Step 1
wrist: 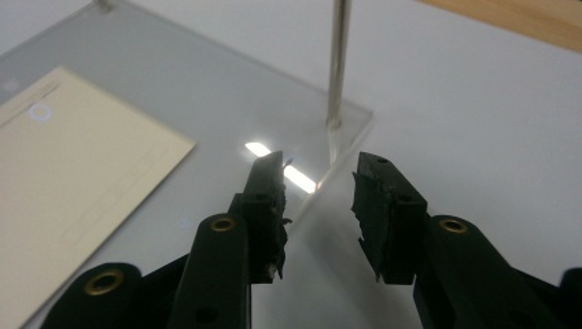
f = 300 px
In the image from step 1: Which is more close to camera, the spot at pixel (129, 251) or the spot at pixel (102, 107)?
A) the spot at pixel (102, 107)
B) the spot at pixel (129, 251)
B
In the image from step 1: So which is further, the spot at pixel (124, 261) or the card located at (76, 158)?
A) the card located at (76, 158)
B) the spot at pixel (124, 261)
A
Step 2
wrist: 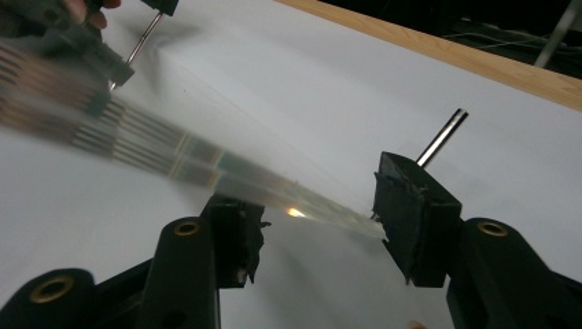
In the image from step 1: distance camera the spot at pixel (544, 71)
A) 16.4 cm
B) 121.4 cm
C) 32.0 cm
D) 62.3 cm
A
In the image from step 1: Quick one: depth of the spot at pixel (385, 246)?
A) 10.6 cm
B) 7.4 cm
B
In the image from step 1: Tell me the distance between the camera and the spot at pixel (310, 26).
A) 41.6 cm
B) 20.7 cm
B
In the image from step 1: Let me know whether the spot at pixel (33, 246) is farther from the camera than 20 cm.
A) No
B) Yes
A
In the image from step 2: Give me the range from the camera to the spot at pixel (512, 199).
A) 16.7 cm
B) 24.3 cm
A
